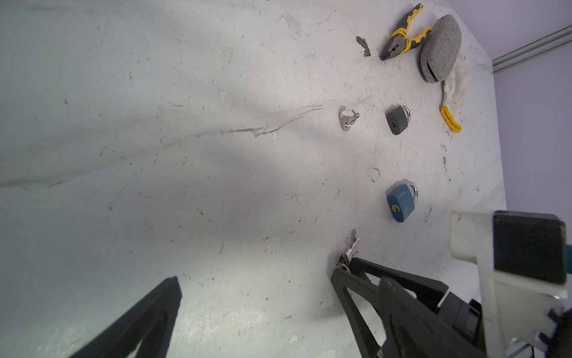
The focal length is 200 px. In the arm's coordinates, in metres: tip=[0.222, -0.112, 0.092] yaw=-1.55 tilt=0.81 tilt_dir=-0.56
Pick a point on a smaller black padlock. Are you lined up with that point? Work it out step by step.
Smaller black padlock: pixel (398, 117)
Where the gripper would land, going straight down: (230, 261)
Error right in the image ≈ 0.229 m
Error up in the image ≈ 0.161 m
Image right, in the arm's axes = (cos(yaw), sin(yaw)) = (cos(-1.55), sin(-1.55)) = (0.021, -1.000)
Image up, in the arm's axes = (-sin(yaw), cos(yaw)) = (1.000, 0.021)
Move = error right * image right + error up * image up = 0.229 * (0.021, -1.000) + 0.161 * (1.000, 0.021) = (0.166, -0.226) m
New position = tip + move = (0.222, -0.112) + (0.166, -0.226) = (0.388, -0.338) m
Distance to move = sqrt(0.166^2 + (-0.226)^2) = 0.280 m
Lined up (within 0.02 m)? 0.280 >= 0.02, so no
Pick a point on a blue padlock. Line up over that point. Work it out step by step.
Blue padlock: pixel (402, 199)
Where the gripper would land, going straight down: (230, 261)
Error right in the image ≈ 0.221 m
Error up in the image ≈ 0.052 m
Image right, in the arm's axes = (cos(yaw), sin(yaw)) = (cos(-1.55), sin(-1.55)) = (0.021, -1.000)
Image up, in the arm's axes = (-sin(yaw), cos(yaw)) = (1.000, 0.021)
Move = error right * image right + error up * image up = 0.221 * (0.021, -1.000) + 0.052 * (1.000, 0.021) = (0.057, -0.220) m
New position = tip + move = (0.222, -0.112) + (0.057, -0.220) = (0.279, -0.332) m
Distance to move = sqrt(0.057^2 + (-0.220)^2) = 0.227 m
Lined up before moving (within 0.02 m)? 0.227 >= 0.02, so no
